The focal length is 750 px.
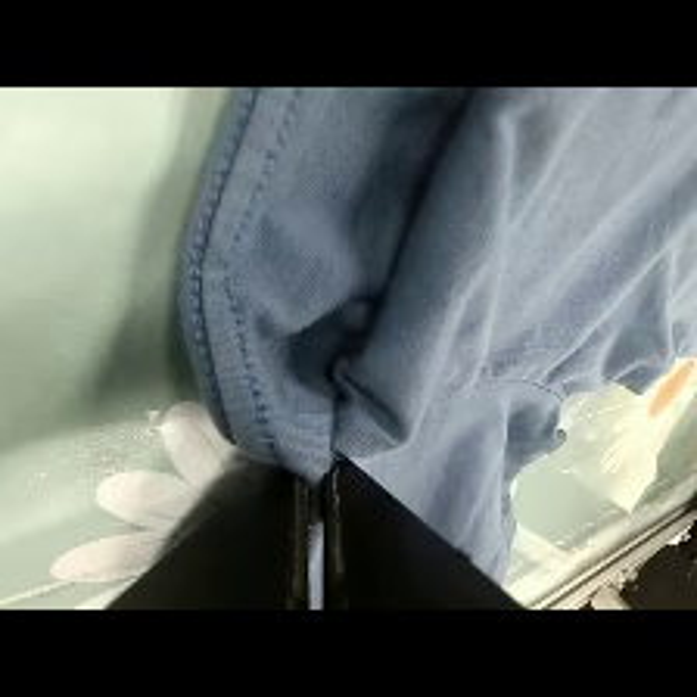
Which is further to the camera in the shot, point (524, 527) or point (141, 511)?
point (524, 527)

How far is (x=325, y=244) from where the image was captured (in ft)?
0.49

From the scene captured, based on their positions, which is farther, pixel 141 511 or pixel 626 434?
pixel 626 434

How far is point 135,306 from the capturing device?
0.14 m

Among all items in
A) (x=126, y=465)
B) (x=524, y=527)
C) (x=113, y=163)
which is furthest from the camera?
(x=524, y=527)

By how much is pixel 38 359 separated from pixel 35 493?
0.03 metres

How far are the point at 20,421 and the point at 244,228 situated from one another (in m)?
0.05

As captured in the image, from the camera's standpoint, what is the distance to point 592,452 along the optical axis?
0.39m

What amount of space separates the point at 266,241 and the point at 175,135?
27 millimetres

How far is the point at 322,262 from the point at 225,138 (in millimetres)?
31

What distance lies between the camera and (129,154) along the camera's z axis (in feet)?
0.39

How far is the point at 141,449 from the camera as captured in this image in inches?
6.46

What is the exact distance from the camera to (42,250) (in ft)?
0.40

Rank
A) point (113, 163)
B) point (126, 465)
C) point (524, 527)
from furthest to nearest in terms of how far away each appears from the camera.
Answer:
point (524, 527) → point (126, 465) → point (113, 163)

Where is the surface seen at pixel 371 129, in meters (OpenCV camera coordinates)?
(0.009, -0.045, 0.145)

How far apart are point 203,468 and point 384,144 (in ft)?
0.29

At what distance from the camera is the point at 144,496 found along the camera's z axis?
173mm

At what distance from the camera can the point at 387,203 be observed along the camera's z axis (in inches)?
6.09

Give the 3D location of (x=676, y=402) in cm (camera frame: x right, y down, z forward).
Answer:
(21.2, 2.6, 45.0)

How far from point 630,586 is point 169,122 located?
26.24 inches

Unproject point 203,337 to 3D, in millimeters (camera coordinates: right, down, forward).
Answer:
(-23, -4, 143)

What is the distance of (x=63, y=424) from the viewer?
0.14 metres

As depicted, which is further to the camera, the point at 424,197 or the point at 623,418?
the point at 623,418
